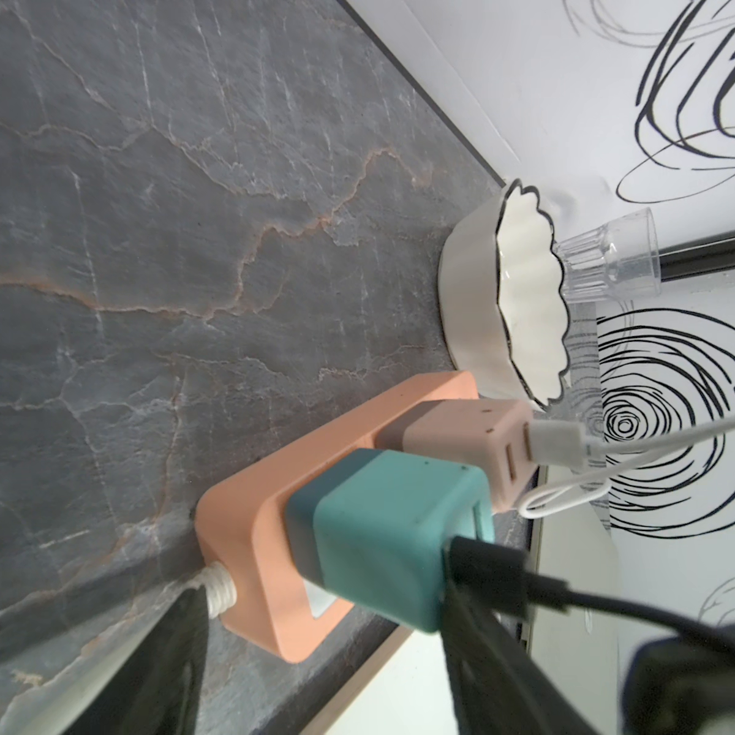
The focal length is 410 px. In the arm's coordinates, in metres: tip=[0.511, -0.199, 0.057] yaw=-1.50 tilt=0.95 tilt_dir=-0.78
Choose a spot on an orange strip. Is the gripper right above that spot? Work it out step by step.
Orange strip: pixel (239, 540)
Where the gripper would land: (243, 570)
Offset right in the picture ≈ 0.000 m
Offset up in the picture ≈ 0.008 m
Picture right, in the arm's axes = (cos(yaw), sin(yaw)) = (cos(-1.50), sin(-1.50)) = (0.071, -0.997)
Picture up, in the arm's axes = (-sin(yaw), cos(yaw)) = (0.997, 0.071)
Move = offset right × picture right + offset up × picture up = 0.000 × (0.071, -0.997) + 0.008 × (0.997, 0.071) = (0.008, 0.001) m
Target = tip + move = (0.511, -0.199) + (0.008, 0.001) = (0.519, -0.198) m
Distance to move = √(0.008² + 0.001²) = 0.008 m
Lined up (within 0.02 m)? 0.008 < 0.02, so yes
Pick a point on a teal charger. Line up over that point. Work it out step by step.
Teal charger: pixel (379, 540)
Where the gripper would land: (243, 570)
Offset right in the picture ≈ 0.010 m
Offset up in the picture ≈ 0.013 m
Picture right, in the arm's axes = (cos(yaw), sin(yaw)) = (cos(-1.50), sin(-1.50)) = (0.071, -0.997)
Picture up, in the arm's axes = (-sin(yaw), cos(yaw)) = (0.997, 0.071)
Move = offset right × picture right + offset up × picture up = 0.010 × (0.071, -0.997) + 0.013 × (0.997, 0.071) = (0.014, -0.009) m
Target = tip + move = (0.511, -0.199) + (0.014, -0.009) = (0.525, -0.208) m
Distance to move = √(0.014² + (-0.009)²) = 0.017 m
Lined up before the move (within 0.02 m)? 0.017 < 0.02, so yes
